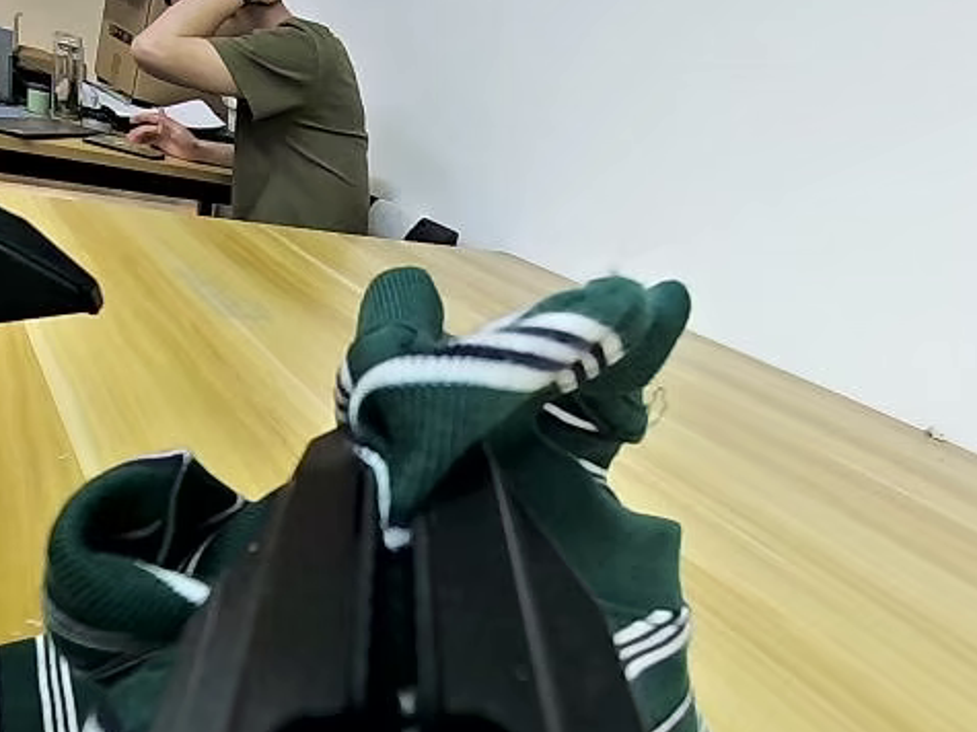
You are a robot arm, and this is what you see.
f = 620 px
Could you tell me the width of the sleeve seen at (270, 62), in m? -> Maybe 0.142 meters.
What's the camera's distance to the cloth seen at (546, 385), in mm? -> 73 millimeters from the camera.
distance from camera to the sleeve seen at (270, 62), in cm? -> Approximately 102.3 centimeters.
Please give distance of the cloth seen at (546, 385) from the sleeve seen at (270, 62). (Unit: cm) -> About 110.3 centimeters apart.
